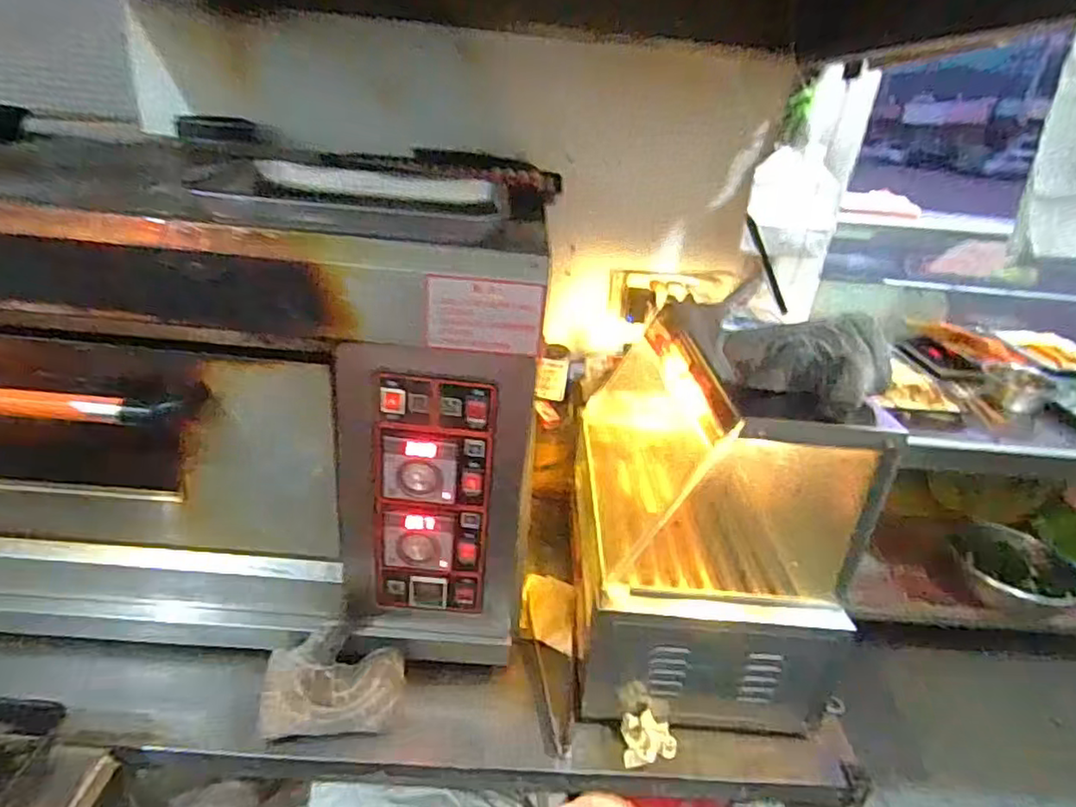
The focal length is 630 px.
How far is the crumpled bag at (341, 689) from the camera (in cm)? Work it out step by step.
Edges: (263, 681), (406, 681)
Actual size ≈ 19.2 cm
Apparent size = 406 - 263 = 143 px
Distance from the camera = focal length * actual size / apparent size = 630 * 19.2 / 143 = 84.6 cm
